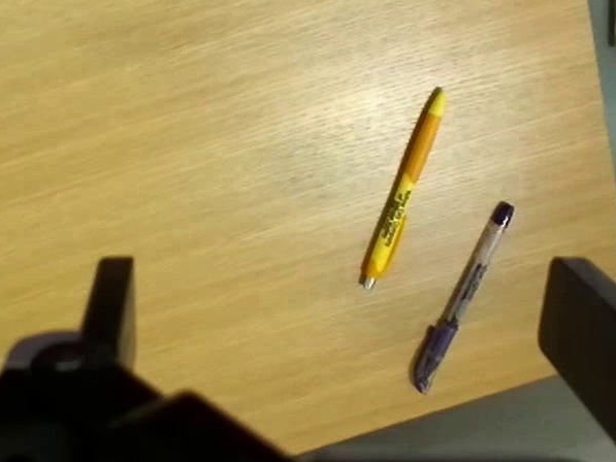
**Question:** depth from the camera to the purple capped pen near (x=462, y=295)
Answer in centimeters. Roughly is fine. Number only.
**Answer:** 54

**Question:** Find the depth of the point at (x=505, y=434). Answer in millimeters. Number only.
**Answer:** 641

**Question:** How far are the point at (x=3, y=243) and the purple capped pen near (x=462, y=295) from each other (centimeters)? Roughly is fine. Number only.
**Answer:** 31

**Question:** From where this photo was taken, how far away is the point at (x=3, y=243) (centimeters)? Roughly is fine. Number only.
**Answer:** 46

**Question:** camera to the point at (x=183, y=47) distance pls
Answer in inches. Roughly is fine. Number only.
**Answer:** 18

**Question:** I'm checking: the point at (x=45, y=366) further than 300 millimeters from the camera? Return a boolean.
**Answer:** false

